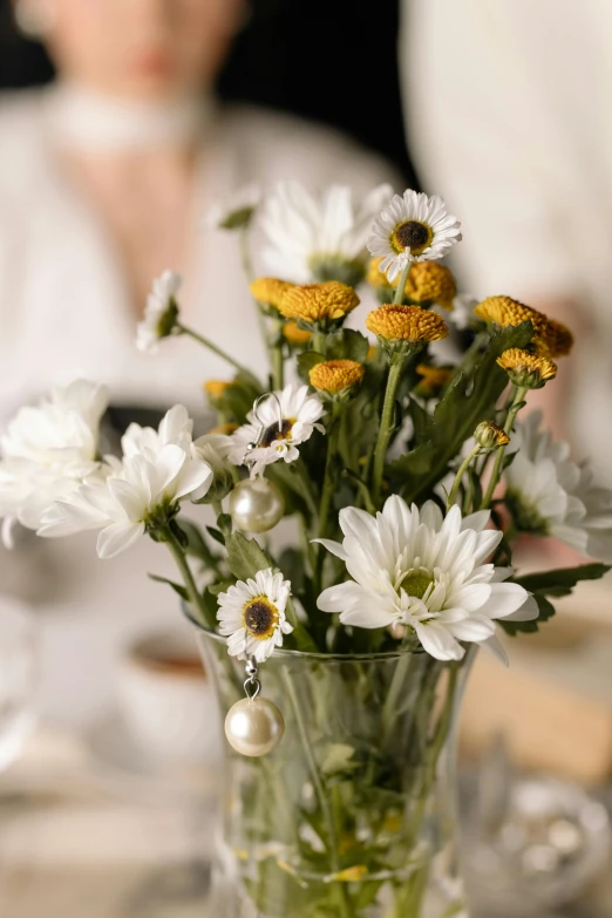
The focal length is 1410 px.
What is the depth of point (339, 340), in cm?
34.2
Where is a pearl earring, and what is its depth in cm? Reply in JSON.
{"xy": [258, 490], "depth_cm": 33.7}
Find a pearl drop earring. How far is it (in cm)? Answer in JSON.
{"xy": [253, 719], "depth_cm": 33.5}
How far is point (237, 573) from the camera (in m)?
0.331
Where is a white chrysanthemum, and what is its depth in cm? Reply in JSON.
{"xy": [421, 575], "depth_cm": 32.1}
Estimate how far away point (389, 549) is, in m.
0.318
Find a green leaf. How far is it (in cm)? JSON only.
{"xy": [459, 416], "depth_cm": 34.2}
